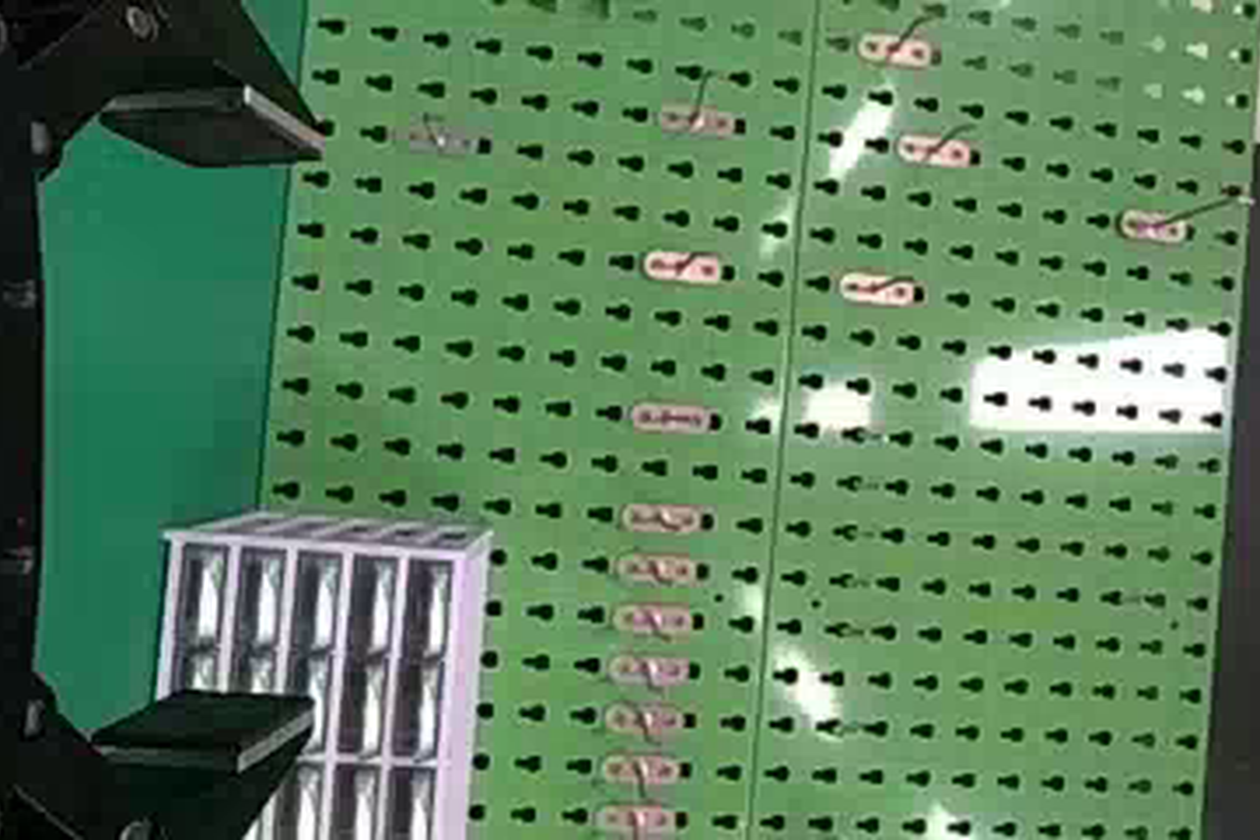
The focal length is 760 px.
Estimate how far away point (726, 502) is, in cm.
75.6
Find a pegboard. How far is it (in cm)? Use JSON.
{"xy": [936, 463], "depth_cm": 77.8}
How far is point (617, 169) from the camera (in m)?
0.747
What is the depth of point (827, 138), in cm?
78.6
